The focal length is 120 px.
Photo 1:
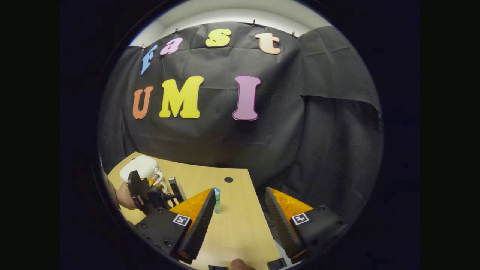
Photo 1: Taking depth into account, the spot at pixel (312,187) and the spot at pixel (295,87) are 34.1 inches apart.
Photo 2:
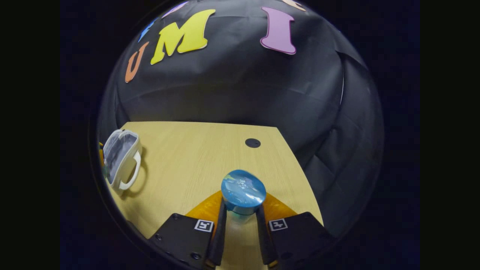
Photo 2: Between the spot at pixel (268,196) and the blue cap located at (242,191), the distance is 2.0 inches.
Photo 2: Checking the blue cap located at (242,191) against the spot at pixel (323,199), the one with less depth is the blue cap located at (242,191).
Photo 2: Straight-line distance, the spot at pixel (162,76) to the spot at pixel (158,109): 7.7 inches.
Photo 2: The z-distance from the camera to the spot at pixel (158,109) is 18.6 inches.
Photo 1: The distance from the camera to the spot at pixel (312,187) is 27.0 inches.
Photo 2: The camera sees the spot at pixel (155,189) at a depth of 7.8 inches.
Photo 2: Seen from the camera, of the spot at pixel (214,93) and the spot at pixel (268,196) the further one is the spot at pixel (214,93).
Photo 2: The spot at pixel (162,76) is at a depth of 14.5 inches.
